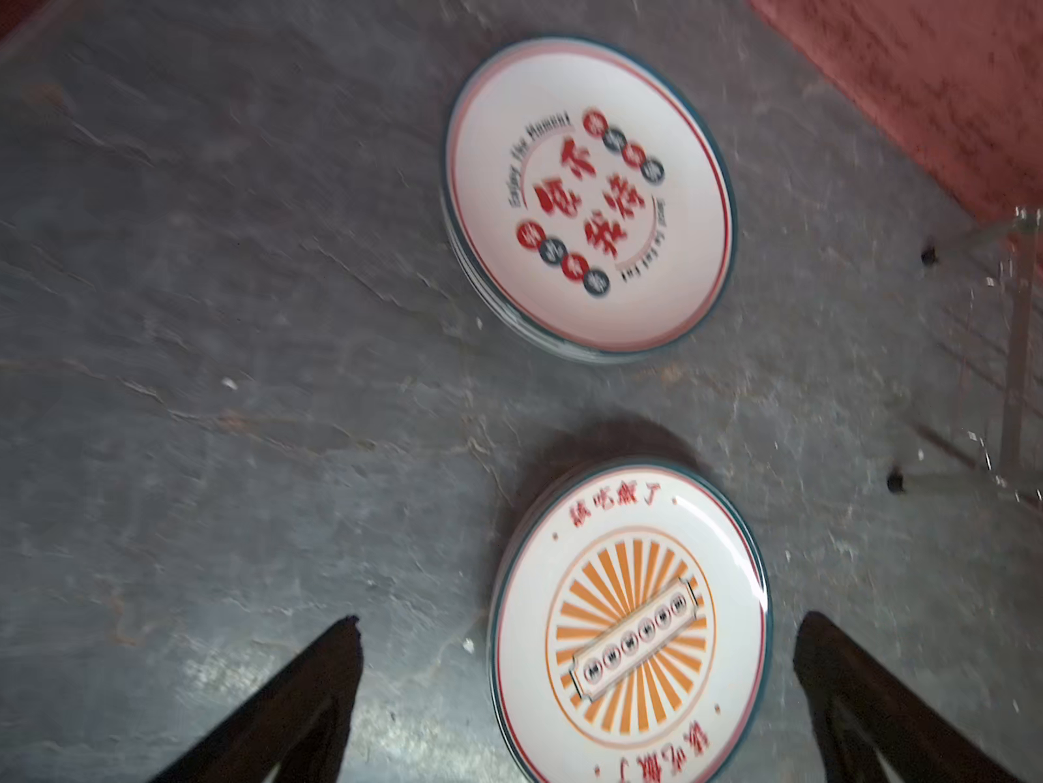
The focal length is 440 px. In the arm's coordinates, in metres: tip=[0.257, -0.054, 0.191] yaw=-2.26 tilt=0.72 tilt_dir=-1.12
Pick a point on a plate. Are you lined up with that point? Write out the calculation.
Plate: at (630, 631)
Spot straight below the gripper: (473, 529)
Gap right in the picture: about 0.096 m
Gap up in the picture: about -0.060 m
Picture right, in the arm's axes = (cos(yaw), sin(yaw)) = (cos(-2.26), sin(-2.26)) = (-0.636, -0.772)
Picture up, in the arm's axes = (-sin(yaw), cos(yaw)) = (0.772, -0.636)
Move = gap right * picture right + gap up * picture up = 0.096 * (-0.636, -0.772) + (-0.060) * (0.772, -0.636) = (-0.107, -0.036) m
Target = tip + move = (0.257, -0.054) + (-0.107, -0.036) = (0.150, -0.090) m
Distance to move = sqrt((-0.107)^2 + (-0.036)^2) = 0.113 m
Lined up (within 0.02 m)? 0.113 >= 0.02, so no
